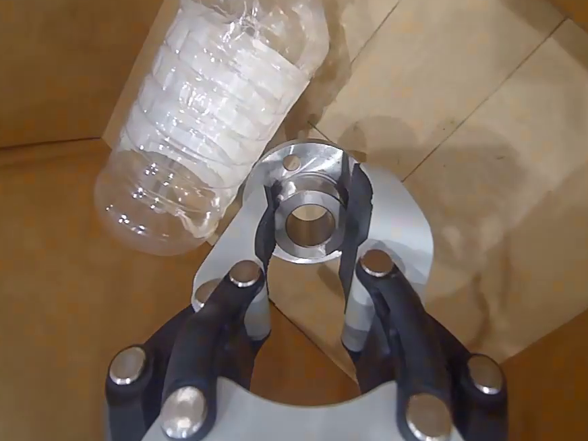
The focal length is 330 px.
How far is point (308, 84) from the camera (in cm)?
16.8
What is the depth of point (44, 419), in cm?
11.4
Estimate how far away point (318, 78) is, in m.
0.166
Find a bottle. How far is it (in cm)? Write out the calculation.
Pixel: (218, 72)
Edge pixels: (167, 32), (302, 93)
Size in the image = sqrt((302 - 167)^2 + (93 - 32)^2) = 148 px
Actual size ≈ 6.7 cm
Depth = focal length * actual size / size in the image = 330 * 6.7 / 148 = 14.9 cm
